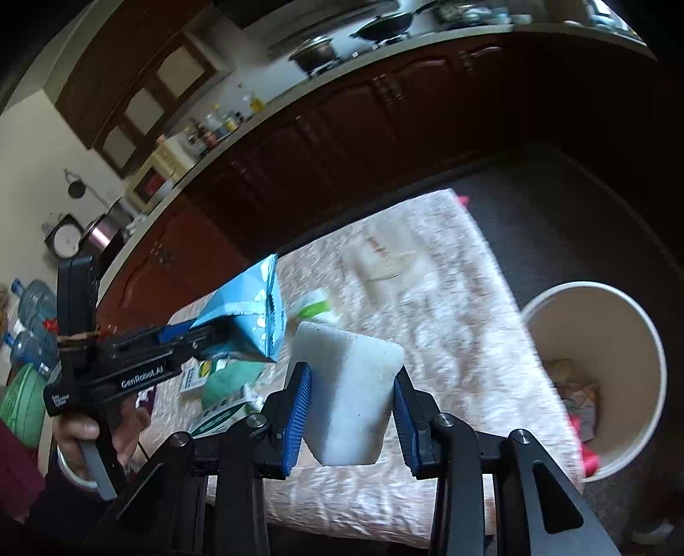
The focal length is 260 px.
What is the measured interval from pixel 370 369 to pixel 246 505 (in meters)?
0.067

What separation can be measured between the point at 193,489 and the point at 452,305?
0.269 metres

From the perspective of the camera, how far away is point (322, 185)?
1.284 m

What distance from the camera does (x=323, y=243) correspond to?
0.471 metres

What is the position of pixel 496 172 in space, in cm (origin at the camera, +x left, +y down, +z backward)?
(-82.4, -71.1, -112.9)

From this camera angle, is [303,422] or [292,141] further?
[292,141]

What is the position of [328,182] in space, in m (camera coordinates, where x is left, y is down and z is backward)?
(0.079, -0.629, -1.273)

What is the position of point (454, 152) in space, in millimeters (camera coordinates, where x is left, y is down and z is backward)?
(-578, -793, -1139)

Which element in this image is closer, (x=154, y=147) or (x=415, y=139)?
(x=415, y=139)

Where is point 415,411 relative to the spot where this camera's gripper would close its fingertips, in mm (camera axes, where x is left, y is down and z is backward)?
(-23, 0, 47)

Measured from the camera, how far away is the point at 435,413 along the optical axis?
0.081 meters

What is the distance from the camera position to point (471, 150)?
1.115 m

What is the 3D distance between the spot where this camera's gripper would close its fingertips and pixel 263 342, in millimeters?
90

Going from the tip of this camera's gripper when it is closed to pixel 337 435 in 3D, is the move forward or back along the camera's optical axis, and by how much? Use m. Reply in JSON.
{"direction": "back", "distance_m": 0.037}

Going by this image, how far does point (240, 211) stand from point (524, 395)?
1.522m

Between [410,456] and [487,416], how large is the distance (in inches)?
5.30

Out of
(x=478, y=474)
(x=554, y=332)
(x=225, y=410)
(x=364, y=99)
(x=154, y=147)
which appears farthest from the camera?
(x=154, y=147)

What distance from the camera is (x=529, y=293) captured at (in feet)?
2.432

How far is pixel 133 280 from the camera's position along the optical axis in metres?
0.836

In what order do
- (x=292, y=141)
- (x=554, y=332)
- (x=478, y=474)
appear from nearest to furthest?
(x=478, y=474) < (x=554, y=332) < (x=292, y=141)

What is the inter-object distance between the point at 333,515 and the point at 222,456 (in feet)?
0.514

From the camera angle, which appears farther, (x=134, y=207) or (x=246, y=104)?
(x=134, y=207)

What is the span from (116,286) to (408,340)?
3.543 feet

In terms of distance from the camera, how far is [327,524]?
0.152 m

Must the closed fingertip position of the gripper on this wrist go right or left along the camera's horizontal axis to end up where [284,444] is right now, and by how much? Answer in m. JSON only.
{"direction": "left", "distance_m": 0.019}

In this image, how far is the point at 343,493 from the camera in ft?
0.553

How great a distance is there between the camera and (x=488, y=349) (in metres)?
0.207
